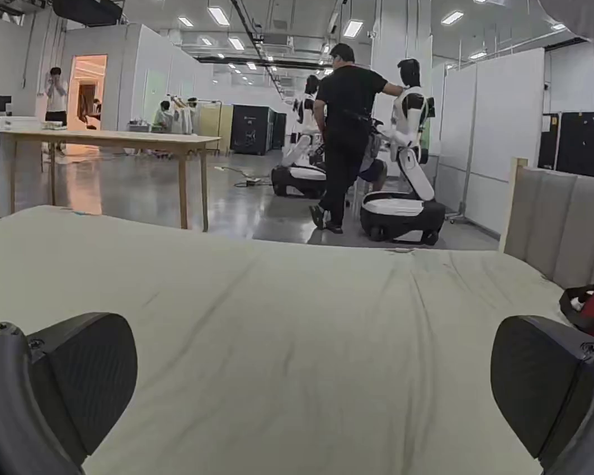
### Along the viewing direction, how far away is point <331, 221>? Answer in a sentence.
Point <331, 221> appears at a camera distance of 2.75 meters.

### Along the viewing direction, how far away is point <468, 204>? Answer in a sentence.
Point <468, 204> appears at a camera distance of 3.08 meters.

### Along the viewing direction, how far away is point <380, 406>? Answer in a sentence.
Point <380, 406> appears at a camera distance of 0.44 meters.

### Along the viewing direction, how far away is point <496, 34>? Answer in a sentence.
Point <496, 34> appears at a camera distance of 6.10 meters.

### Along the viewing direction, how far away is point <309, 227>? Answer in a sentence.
Point <309, 227> appears at a camera distance of 2.82 meters.

